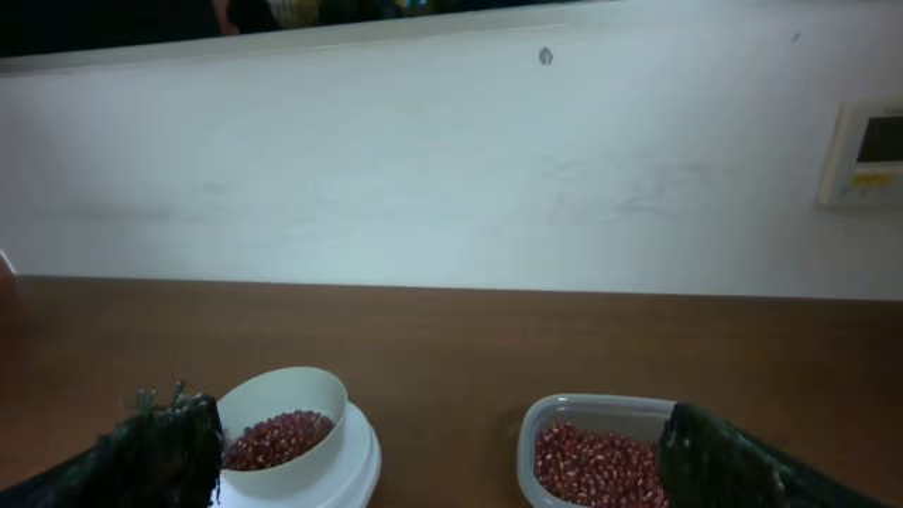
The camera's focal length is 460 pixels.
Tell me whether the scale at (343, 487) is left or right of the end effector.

left

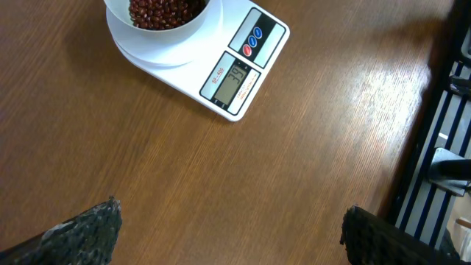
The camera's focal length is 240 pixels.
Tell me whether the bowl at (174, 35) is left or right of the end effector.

left

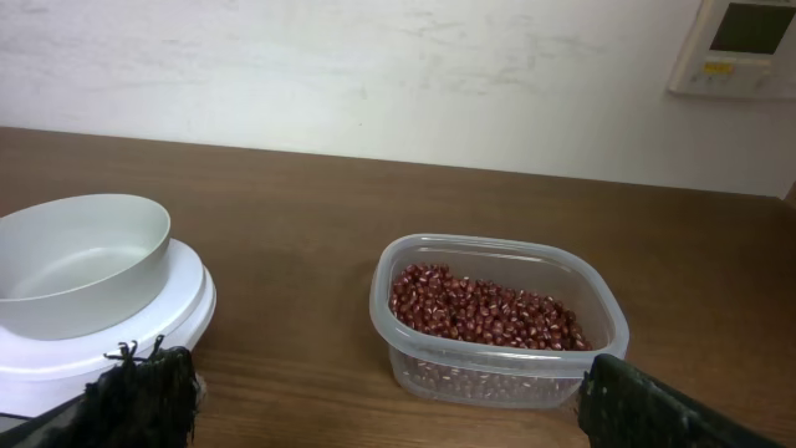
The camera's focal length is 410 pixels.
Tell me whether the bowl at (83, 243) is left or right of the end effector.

left

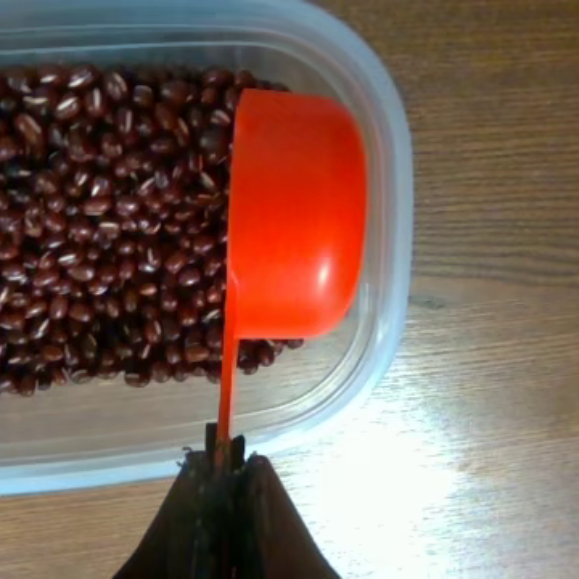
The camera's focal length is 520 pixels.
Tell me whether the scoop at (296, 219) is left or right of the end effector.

right

